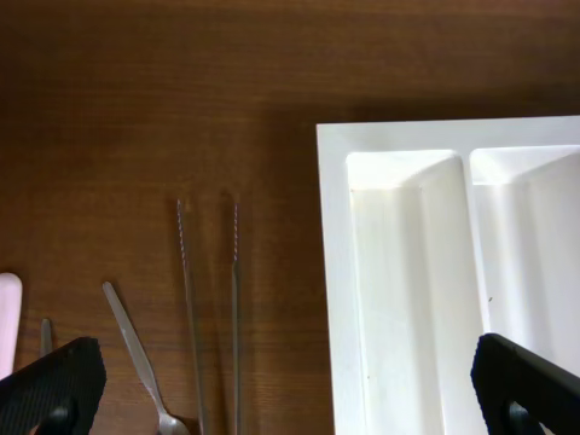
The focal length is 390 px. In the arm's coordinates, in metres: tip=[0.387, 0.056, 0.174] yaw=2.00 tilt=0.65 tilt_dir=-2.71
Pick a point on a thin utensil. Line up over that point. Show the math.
Thin utensil: pixel (146, 375)
Going straight down, the gripper lands at: (290, 317)
Gap right in the image ~ -0.097 m
Gap up in the image ~ -0.039 m
Image right, in the arm's axes = (cos(yaw), sin(yaw)) = (cos(2.00), sin(2.00)) = (-0.416, 0.909)
Image up, in the arm's axes = (-sin(yaw), cos(yaw)) = (-0.909, -0.416)
Move = gap right * image right + gap up * image up = -0.097 * (-0.416, 0.909) + (-0.039) * (-0.909, -0.416) = (0.076, -0.072) m
Target = tip + move = (0.387, 0.056) + (0.076, -0.072) = (0.463, -0.016) m
Length of the move = sqrt(0.076**2 + (-0.072)**2) = 0.105 m
Lined up to begin with (within 0.02 m)? 0.105 >= 0.02, so no
